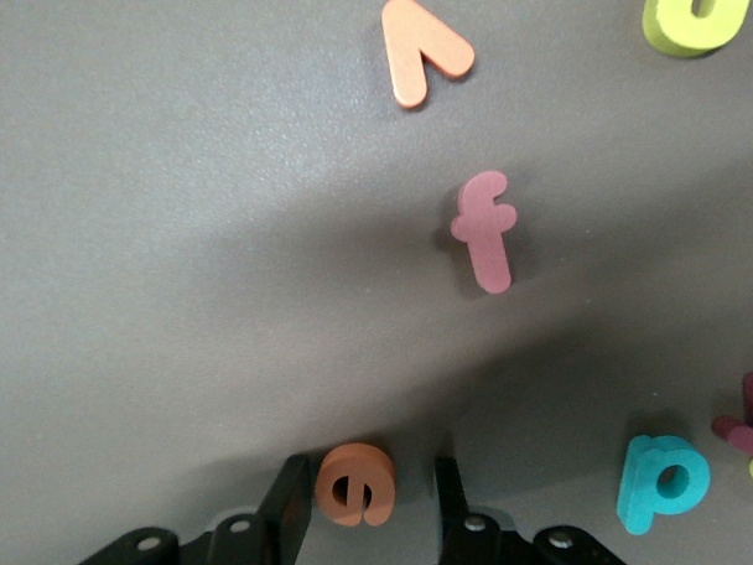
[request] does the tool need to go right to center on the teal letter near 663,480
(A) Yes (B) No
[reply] (A) Yes
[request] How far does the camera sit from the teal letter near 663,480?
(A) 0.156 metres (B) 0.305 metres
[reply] (A) 0.156 metres
